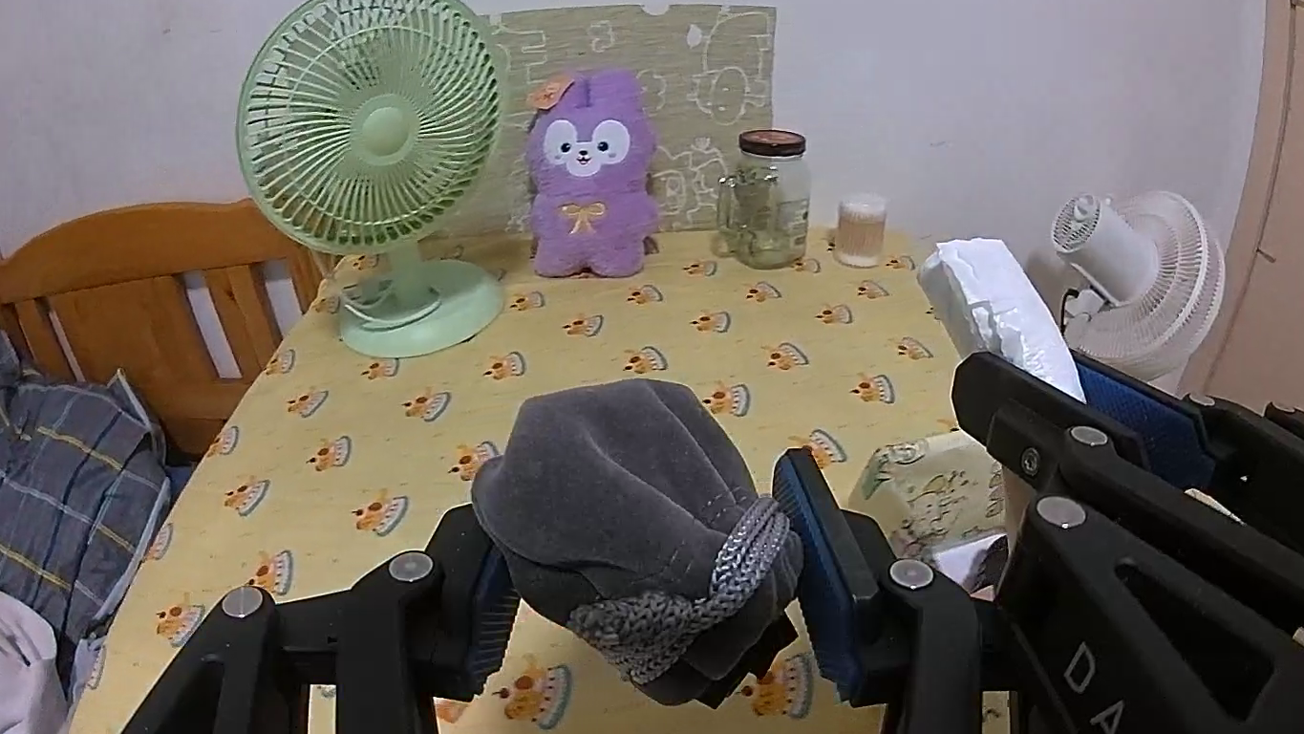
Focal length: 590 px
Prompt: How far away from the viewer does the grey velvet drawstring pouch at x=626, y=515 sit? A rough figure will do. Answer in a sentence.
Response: The grey velvet drawstring pouch at x=626, y=515 is at a depth of 0.08 m.

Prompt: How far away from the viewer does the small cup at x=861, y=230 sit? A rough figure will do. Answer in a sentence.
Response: The small cup at x=861, y=230 is at a depth of 0.62 m.

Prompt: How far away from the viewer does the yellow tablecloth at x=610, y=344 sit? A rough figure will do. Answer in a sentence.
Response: The yellow tablecloth at x=610, y=344 is at a depth of 0.51 m.

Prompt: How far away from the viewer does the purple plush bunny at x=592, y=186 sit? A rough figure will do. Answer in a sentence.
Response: The purple plush bunny at x=592, y=186 is at a depth of 0.58 m.

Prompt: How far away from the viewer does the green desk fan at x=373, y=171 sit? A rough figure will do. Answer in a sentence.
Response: The green desk fan at x=373, y=171 is at a depth of 0.38 m.

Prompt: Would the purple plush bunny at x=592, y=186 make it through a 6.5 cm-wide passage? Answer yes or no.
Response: No

